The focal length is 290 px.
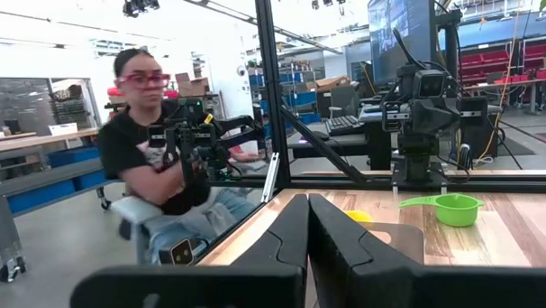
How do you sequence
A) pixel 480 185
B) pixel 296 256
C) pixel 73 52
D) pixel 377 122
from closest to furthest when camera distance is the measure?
pixel 296 256, pixel 480 185, pixel 377 122, pixel 73 52

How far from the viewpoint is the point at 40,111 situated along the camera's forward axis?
356.2 centimetres

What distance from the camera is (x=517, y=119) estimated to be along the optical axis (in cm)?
413.5

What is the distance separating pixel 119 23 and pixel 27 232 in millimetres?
2788

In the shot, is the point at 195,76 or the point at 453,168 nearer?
the point at 453,168

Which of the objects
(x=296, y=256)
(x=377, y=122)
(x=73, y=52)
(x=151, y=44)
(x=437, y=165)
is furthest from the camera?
(x=151, y=44)

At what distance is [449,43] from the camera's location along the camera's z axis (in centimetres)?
120.1

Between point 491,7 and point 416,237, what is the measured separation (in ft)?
16.113

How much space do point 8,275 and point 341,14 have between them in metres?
4.817

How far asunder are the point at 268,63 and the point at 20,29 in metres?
4.135

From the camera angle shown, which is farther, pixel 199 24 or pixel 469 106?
pixel 199 24

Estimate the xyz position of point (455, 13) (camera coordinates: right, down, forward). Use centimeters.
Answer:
(75.1, -57.9, 117.3)

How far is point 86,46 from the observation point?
3890mm

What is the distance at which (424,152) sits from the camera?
0.685 meters

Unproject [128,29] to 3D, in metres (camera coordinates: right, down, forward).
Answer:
(-2.003, -1.723, 4.074)

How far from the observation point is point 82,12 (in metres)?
3.797

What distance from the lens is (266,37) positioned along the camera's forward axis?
0.750m

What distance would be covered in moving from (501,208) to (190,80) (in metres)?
4.172

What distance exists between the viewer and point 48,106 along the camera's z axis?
361.0 centimetres

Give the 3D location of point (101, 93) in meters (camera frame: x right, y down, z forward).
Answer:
(-2.305, -0.811, 3.958)

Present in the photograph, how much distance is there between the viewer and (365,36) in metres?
4.513

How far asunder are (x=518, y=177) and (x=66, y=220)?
3.626m
